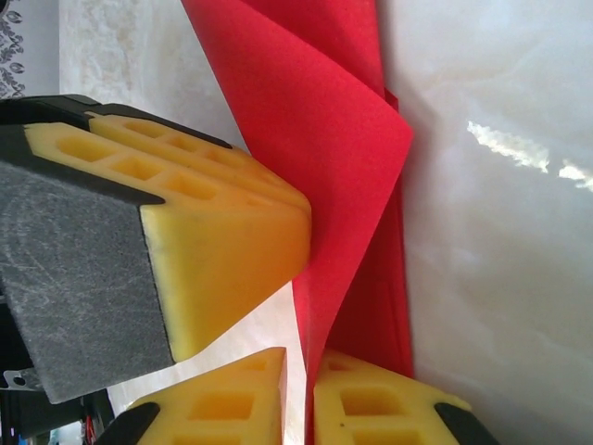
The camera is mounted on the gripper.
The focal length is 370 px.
Question: Work out how far the gripper fingertips are from the red paper located at <295, 64>. (Unit: m)
Answer: 0.074 m

